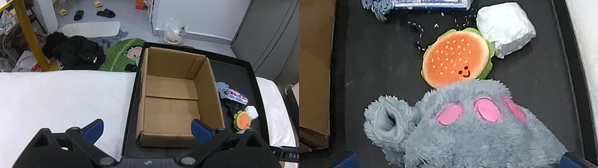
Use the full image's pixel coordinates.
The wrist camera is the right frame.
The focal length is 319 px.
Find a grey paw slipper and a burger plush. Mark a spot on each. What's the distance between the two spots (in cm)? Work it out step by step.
Grey paw slipper: at (471, 138), depth ~ 17.8 cm
Burger plush: at (456, 60), depth ~ 24.6 cm
Gap in the image plane ~ 4.9 cm
Depth gap = 24.6 - 17.8 = 6.8 cm
Total distance = sqrt(gap in the image plane**2 + depth gap**2) = sqrt(4.9**2 + 6.8**2) = 8.4 cm
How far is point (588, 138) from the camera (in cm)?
21.5
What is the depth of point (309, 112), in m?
0.225
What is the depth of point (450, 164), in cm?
17.2
